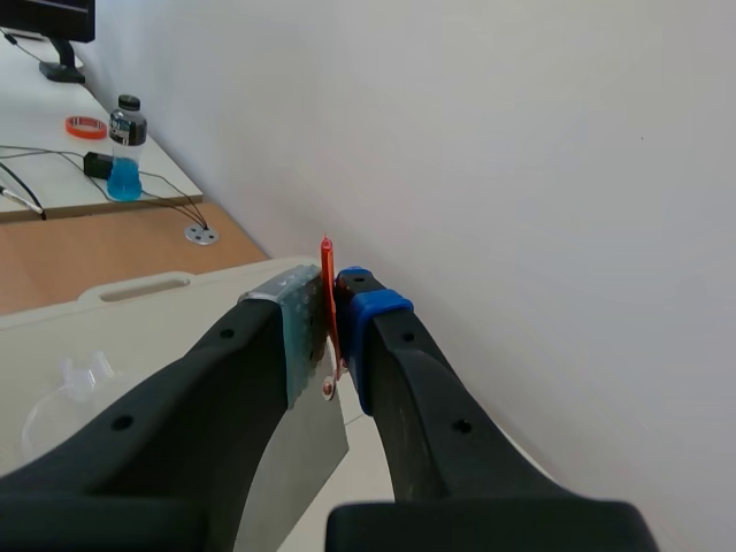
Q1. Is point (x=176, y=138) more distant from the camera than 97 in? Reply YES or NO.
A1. NO.

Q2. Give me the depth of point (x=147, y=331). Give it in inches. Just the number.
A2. 19.1

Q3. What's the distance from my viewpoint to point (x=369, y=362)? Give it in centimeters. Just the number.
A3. 10.4

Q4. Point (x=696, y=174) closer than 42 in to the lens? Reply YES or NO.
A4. YES.

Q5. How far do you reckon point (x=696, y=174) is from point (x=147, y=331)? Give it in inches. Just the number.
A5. 24.3

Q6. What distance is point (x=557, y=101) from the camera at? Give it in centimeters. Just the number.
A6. 55.5

